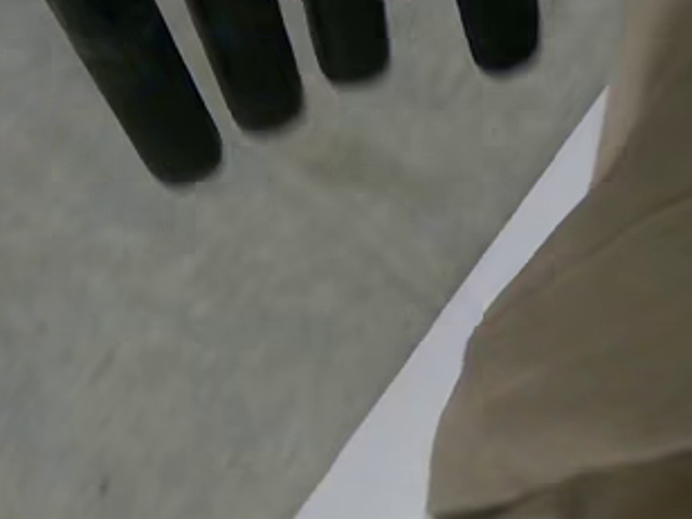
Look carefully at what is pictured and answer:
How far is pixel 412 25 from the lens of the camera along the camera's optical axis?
1.894 ft

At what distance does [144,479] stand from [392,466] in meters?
0.16

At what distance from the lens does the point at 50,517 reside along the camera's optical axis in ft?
1.68

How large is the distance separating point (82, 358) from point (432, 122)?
0.26 meters

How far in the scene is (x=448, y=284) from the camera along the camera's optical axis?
22.49 inches

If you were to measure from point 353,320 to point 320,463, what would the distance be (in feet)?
0.30

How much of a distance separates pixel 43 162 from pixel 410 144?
214mm

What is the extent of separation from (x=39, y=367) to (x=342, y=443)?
17.8 cm

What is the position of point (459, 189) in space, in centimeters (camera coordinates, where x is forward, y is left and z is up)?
(57.8, -7.5, 4.6)

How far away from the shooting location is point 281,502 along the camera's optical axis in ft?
1.77

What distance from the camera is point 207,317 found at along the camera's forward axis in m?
0.54

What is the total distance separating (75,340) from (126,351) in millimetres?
28

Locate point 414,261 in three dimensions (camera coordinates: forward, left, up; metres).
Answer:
(0.567, -0.045, -0.002)

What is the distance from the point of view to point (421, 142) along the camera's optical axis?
1.883 feet

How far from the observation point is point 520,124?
23.22 inches

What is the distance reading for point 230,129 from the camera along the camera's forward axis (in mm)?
549

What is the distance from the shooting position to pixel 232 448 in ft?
1.76

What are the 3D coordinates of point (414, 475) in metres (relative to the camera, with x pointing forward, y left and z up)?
(0.420, -0.033, -0.103)
